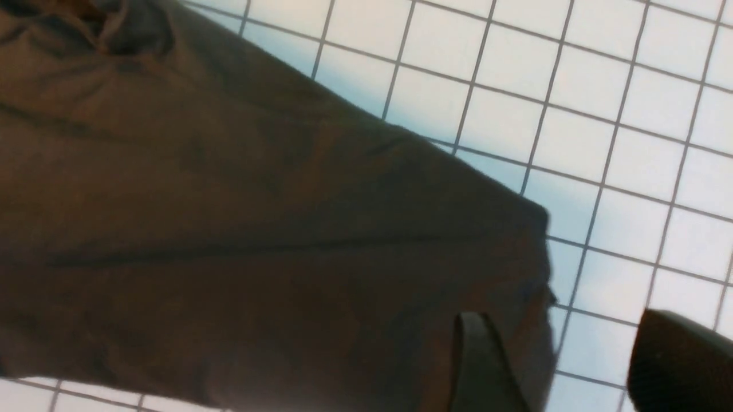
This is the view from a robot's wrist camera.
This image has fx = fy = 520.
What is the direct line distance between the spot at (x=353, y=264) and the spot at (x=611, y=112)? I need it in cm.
18cm
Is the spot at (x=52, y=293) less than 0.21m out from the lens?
no
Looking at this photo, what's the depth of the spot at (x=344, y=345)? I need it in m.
0.30m
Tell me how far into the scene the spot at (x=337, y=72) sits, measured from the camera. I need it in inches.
12in
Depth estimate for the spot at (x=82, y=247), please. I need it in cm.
29cm
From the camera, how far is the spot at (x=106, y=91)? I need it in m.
0.29m
